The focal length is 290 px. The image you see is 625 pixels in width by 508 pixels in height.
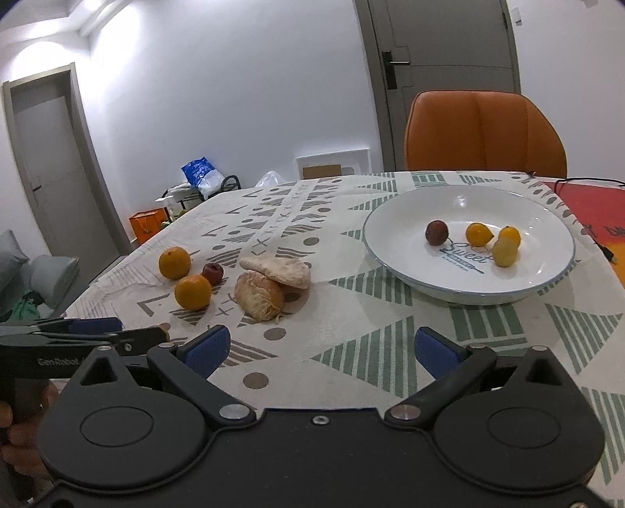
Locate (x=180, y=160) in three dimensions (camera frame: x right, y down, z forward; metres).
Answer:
(-1.088, -0.758, 1.993)

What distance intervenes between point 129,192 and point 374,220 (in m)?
2.810

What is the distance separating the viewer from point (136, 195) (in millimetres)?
2291

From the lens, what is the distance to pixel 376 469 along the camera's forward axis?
0.041 meters

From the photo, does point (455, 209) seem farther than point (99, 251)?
No

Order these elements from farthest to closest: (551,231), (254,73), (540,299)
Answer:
(254,73) → (551,231) → (540,299)

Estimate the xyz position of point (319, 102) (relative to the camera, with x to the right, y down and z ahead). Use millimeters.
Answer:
(-6, -922, 1561)

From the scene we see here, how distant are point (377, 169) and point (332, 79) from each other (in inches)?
24.17

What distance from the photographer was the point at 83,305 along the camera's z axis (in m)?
0.321

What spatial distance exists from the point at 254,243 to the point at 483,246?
0.265 metres

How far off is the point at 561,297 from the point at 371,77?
5.277ft

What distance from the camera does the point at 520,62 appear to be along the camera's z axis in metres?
1.047

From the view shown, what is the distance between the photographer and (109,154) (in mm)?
2107

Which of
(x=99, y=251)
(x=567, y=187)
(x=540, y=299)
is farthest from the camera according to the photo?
(x=99, y=251)

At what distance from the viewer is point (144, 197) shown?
2.278 m

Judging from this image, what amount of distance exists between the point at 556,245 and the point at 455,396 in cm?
23.6

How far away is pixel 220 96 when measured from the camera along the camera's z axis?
166.0 cm

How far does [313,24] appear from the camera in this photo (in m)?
1.293

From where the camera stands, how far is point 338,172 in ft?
5.675

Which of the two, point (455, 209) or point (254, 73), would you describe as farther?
point (254, 73)

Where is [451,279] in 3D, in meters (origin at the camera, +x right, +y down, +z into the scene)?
(0.113, 0.018, 0.235)

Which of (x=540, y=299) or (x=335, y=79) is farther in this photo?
(x=335, y=79)

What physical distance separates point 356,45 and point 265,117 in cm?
72.7
